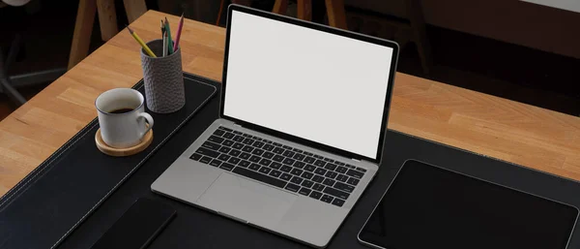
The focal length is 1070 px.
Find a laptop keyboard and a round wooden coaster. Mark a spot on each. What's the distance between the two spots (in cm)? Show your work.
Laptop keyboard: pixel (280, 165), depth ≈ 166.9 cm
Round wooden coaster: pixel (123, 150), depth ≈ 169.7 cm
Difference in the image plane ≈ 25.2 cm
Depth difference = 169.7 − 166.9 = 2.8 cm
Total distance = √(difference in the image plane² + depth difference²) = √(25.2² + 2.8²) = 25.4 cm
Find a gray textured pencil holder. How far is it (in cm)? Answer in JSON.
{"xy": [162, 79], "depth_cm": 174.8}
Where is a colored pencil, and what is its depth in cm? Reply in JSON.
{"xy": [178, 33], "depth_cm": 174.3}
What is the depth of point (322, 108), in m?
1.67
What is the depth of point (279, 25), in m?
1.67
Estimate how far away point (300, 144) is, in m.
1.70
